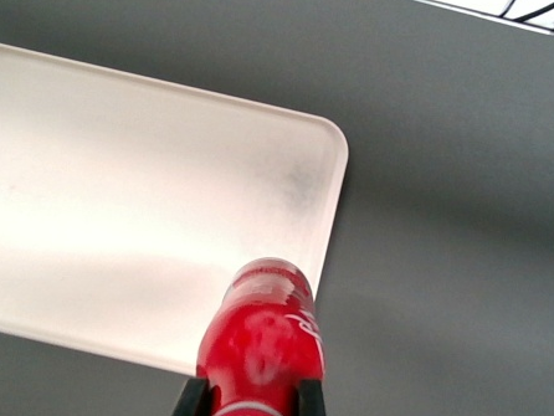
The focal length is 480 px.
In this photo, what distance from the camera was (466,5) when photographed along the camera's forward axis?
0.484 meters

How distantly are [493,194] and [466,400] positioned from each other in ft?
0.684

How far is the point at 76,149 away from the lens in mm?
468

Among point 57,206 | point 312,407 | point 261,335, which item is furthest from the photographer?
point 57,206

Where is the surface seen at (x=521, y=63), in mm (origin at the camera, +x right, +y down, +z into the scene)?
(240, -142, 479)

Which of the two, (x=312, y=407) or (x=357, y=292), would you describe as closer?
(x=312, y=407)

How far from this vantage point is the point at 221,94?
1.545ft

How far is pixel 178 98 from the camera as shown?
471 millimetres

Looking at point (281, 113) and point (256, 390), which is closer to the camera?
point (256, 390)

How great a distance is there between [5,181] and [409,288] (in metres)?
0.409

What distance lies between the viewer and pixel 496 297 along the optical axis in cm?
47.1

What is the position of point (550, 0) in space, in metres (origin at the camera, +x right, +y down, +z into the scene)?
(0.270, -0.205, 0.484)

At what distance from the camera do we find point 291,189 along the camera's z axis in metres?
0.470

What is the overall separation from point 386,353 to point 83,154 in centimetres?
35.6

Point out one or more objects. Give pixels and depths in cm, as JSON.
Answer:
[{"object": "bottle", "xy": [262, 345], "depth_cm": 14.4}, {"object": "cream-white tray", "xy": [111, 191], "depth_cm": 46.7}]

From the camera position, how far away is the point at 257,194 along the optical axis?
0.469m

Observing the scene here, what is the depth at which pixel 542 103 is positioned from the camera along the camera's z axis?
479 mm

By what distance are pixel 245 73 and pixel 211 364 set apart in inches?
14.70
